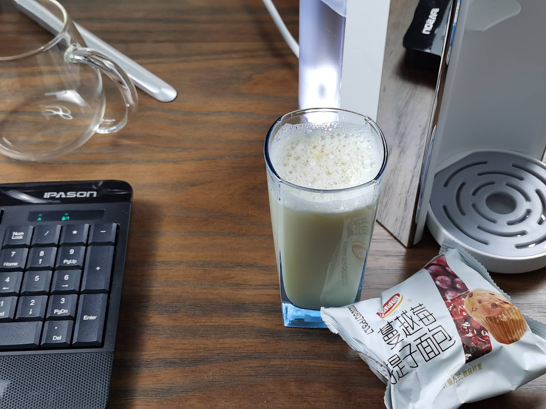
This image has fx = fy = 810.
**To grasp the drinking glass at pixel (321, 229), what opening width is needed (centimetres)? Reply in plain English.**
Somewhere near 6.3 centimeters.

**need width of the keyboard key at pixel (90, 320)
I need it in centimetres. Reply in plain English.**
Close to 1.8 centimeters.

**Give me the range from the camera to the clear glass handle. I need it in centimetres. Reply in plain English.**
Approximately 64.6 centimeters.

